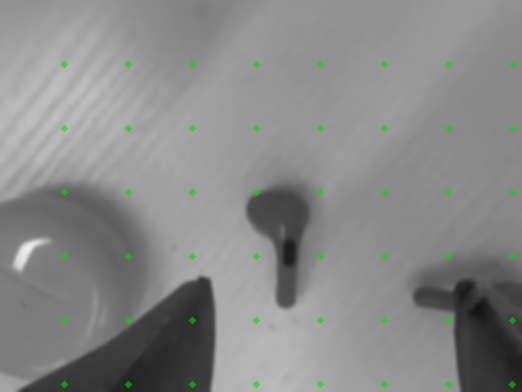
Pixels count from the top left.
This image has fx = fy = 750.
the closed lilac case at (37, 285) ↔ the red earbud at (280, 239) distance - 6.1 cm
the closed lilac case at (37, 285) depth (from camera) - 19.2 cm
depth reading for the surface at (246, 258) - 20.3 cm
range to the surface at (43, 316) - 19.3 cm
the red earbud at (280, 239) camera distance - 18.9 cm
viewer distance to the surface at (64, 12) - 19.6 cm
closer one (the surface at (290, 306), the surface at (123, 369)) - the surface at (123, 369)
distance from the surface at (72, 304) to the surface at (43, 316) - 0.8 cm
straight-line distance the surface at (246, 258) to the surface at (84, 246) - 4.1 cm
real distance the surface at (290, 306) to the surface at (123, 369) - 10.6 cm
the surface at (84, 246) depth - 19.2 cm
